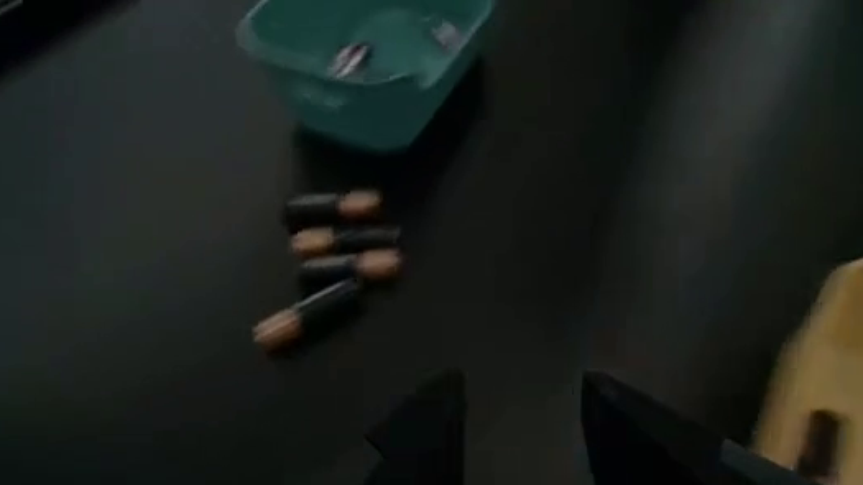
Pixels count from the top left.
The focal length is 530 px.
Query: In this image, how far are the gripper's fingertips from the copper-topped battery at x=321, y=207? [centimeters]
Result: About 21.1 centimeters from the copper-topped battery at x=321, y=207.
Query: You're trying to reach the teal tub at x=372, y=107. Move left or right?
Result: That's left.
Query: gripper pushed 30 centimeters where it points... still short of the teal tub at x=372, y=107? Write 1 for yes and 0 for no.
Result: 0
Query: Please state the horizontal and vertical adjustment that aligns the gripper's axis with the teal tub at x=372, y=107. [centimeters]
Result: Go 6.4 centimeters to the left and 5.5 centimeters up.
